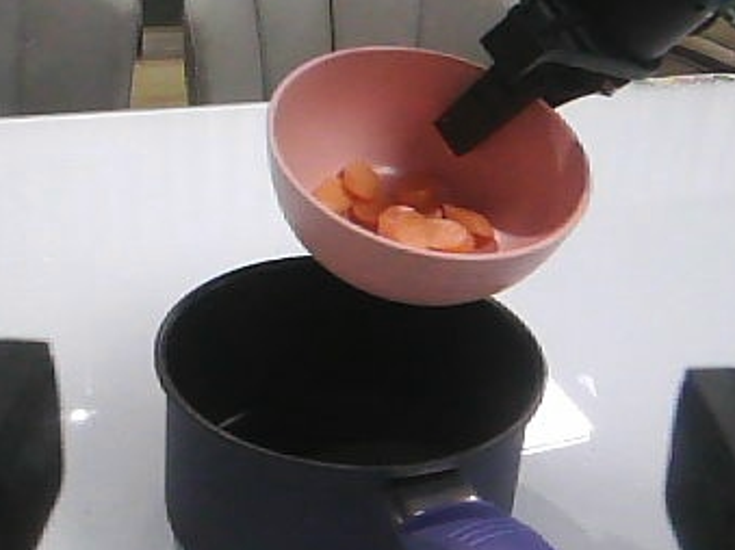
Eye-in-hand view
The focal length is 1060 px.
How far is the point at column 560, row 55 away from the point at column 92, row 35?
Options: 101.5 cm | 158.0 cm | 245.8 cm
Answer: 101.5 cm
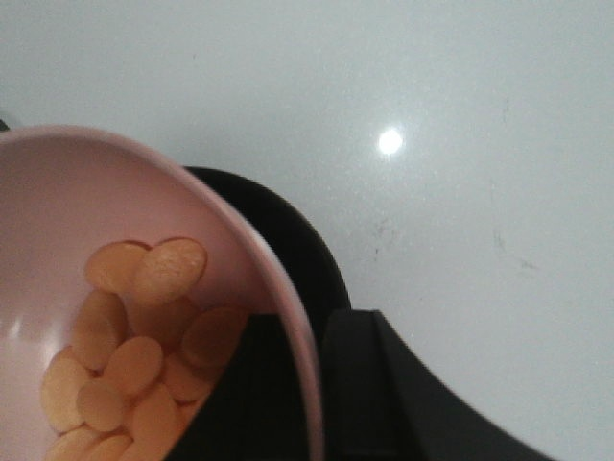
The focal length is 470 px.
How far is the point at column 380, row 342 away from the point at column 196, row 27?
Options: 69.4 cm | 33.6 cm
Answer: 33.6 cm
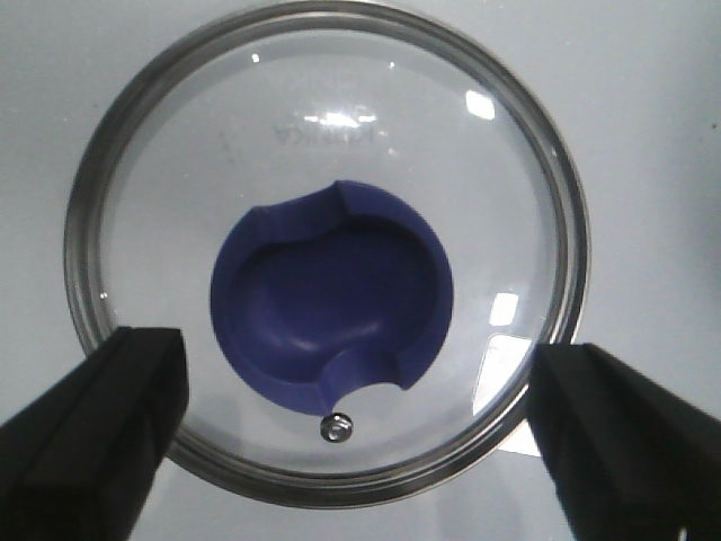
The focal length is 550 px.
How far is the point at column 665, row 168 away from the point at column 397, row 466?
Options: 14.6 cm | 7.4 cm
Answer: 14.6 cm
